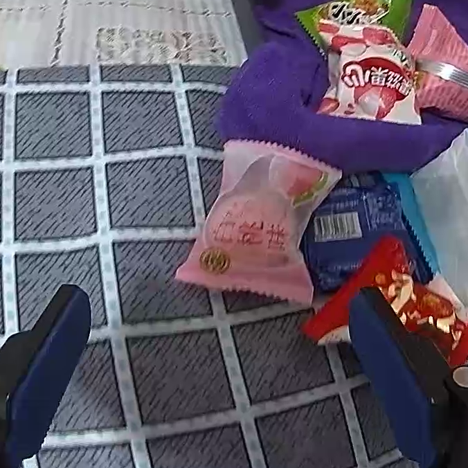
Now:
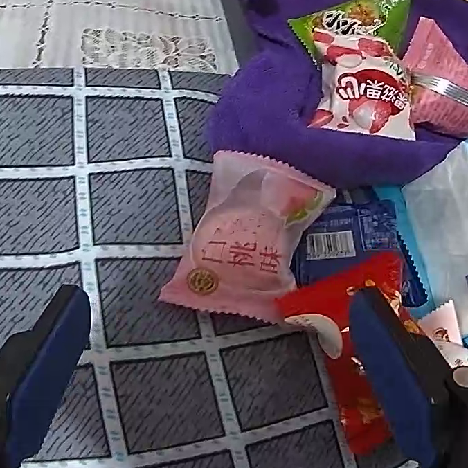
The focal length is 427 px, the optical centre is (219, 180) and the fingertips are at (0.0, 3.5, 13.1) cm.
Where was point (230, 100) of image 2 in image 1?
[238, 91]
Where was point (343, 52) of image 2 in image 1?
[347, 42]
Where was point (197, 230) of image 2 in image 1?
[210, 214]
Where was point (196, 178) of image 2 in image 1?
[207, 165]
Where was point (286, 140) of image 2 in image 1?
[294, 128]
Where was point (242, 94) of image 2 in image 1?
[250, 84]
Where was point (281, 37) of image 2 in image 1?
[287, 29]
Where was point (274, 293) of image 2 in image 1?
[283, 270]
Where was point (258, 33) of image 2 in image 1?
[265, 26]
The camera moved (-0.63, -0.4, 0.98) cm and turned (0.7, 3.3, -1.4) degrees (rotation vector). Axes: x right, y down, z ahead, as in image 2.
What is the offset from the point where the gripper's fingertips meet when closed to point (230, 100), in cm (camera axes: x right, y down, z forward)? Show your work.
Match in image 1: (238, 91)
Lens distortion: too large to triangulate
Depth ~ 18.5 cm
Right of the camera = (x - centre x) * depth / focal length = (230 - 219) * 18.5 / 427 = 0.5 cm
Down from the camera = (y - centre y) * depth / focal length = (100 - 180) * 18.5 / 427 = -3.5 cm
Offset = (right, down, depth) - fingertips = (0.5, -3.5, 18.5) - (0.0, 3.5, 13.1) = (0.5, -7.0, 5.4) cm
Is that point where the fingertips would close? no
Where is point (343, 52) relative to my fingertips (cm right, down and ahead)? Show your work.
Match in image 1: (347, 42)
Lens distortion: too large to triangulate
Depth ~ 22.0 cm
Right of the camera ~ 6.8 cm
Down from the camera ~ -7.0 cm
Offset = (right, down, depth) - fingertips = (6.8, -7.0, 22.0) - (0.0, 3.5, 13.1) = (6.8, -10.5, 8.9) cm
Is that point where the fingertips would close? no
